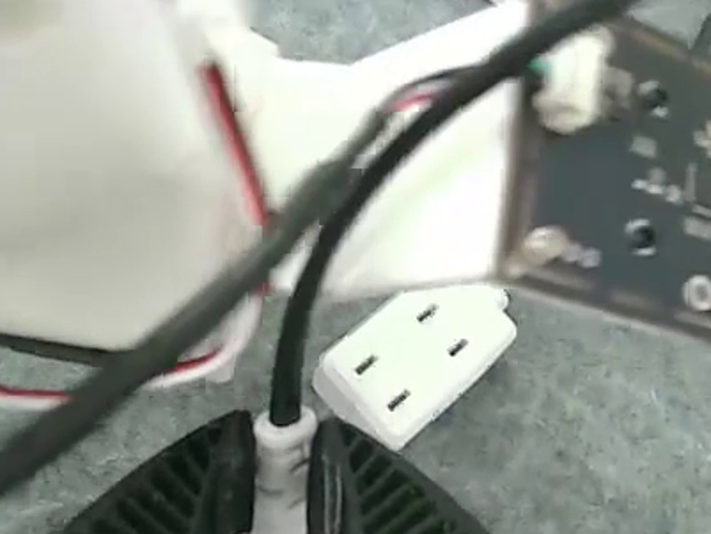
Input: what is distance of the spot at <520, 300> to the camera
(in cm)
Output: 23.9cm
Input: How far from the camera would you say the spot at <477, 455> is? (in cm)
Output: 22.4cm
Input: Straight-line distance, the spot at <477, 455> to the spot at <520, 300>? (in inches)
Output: 1.9in
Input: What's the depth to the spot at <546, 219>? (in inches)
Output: 4.4in
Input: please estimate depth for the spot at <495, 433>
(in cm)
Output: 22.7cm
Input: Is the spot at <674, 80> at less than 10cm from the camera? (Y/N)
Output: N
